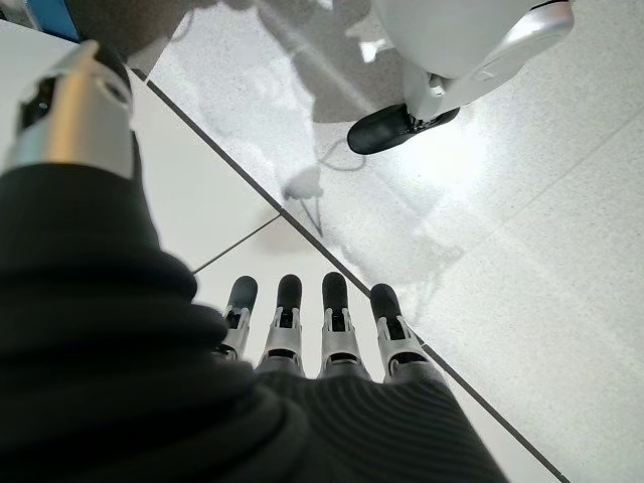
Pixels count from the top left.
- depth of the floor at <522, 232>
Write numbers in words.
- Fifty-four centimetres
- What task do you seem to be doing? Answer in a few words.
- Unclear; nothing visibly being grasped
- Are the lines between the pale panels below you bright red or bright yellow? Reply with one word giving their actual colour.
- Dark
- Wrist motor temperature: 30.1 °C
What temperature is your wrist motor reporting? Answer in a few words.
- 30.1 °C
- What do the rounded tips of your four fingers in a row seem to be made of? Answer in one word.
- Rubber
